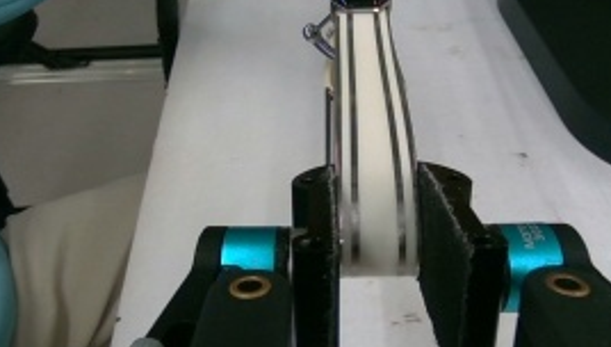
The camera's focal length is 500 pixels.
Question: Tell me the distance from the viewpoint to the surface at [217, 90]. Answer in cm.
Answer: 41 cm

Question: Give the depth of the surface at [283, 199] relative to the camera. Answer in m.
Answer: 0.32 m

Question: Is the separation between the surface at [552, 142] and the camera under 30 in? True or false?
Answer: True

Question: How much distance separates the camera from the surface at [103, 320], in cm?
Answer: 47 cm

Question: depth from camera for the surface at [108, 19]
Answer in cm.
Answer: 181 cm

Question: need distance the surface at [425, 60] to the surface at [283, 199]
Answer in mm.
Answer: 182 mm

